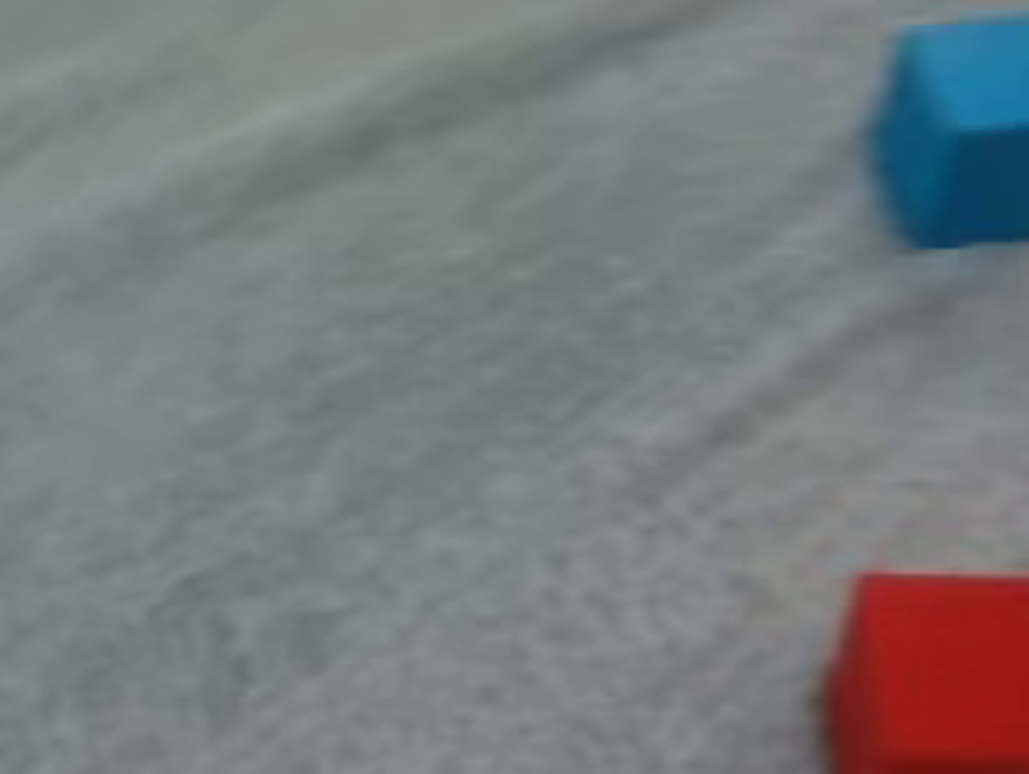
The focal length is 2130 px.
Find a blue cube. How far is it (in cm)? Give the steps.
Position in the image: (992, 131)
Endpoints: (982, 23), (1002, 239)
Apparent size = sqrt((1002 - 982)**2 + (239 - 23)**2) = 217 px
Actual size ~ 5.2 cm
Distance = focal length * actual size / apparent size = 2130 * 5.2 / 217 = 51.0 cm
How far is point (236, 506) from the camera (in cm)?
46.6
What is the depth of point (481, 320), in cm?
50.9
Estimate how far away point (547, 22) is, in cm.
59.1
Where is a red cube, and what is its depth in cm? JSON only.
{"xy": [967, 751], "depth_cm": 37.5}
